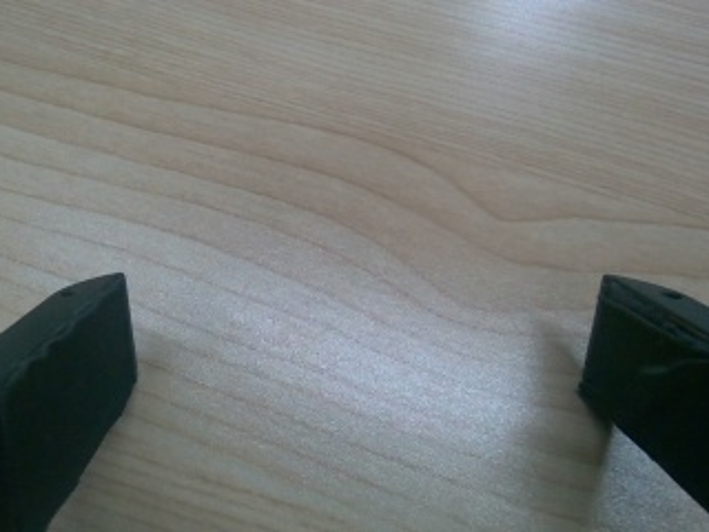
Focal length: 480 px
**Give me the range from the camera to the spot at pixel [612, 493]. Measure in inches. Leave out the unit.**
3.7

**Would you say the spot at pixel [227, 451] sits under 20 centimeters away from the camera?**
Yes

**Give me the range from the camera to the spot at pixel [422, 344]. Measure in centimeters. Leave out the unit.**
10.3

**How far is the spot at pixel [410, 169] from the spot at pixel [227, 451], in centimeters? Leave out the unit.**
7.8

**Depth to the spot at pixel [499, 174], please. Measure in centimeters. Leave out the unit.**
12.4

